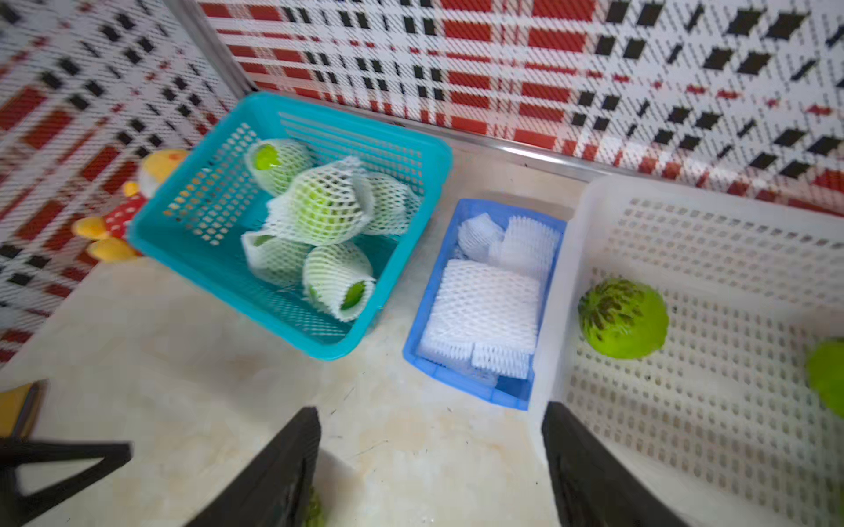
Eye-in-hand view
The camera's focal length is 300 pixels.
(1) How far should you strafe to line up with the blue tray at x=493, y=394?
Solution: My estimate is 6.2 centimeters to the right.
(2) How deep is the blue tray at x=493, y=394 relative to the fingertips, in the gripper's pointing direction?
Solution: The blue tray at x=493, y=394: 13.1 centimeters.
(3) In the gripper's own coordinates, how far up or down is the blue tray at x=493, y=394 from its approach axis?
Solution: It's 13.8 centimeters down.
